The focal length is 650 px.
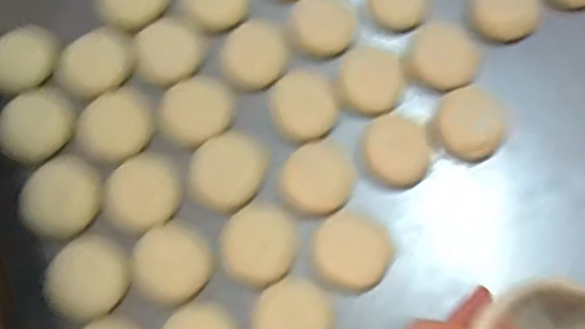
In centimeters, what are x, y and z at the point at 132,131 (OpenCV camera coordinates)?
(-15.0, -3.1, 61.2)

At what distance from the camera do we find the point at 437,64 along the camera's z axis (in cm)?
63.6

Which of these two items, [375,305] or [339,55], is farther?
[339,55]

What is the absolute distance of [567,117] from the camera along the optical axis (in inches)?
24.54

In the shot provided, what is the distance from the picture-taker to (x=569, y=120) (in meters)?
0.62

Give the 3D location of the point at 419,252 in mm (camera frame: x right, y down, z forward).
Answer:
(115, 80, 596)

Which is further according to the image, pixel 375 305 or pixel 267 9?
pixel 267 9

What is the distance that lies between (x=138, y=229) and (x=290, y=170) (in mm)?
147

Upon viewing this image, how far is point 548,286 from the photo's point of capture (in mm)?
418

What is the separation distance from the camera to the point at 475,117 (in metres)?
0.61

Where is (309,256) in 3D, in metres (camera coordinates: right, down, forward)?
(0.015, 0.083, 0.587)

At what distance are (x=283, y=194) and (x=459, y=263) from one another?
17.2cm

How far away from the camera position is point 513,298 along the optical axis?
1.348 feet

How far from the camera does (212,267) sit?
0.58 m

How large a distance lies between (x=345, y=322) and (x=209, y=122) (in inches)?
8.67

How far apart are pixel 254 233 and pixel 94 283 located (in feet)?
0.48

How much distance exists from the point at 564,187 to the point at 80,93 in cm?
46.8

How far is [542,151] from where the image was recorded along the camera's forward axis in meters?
0.61

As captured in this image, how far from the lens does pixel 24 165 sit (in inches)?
24.22

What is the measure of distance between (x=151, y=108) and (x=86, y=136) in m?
0.07
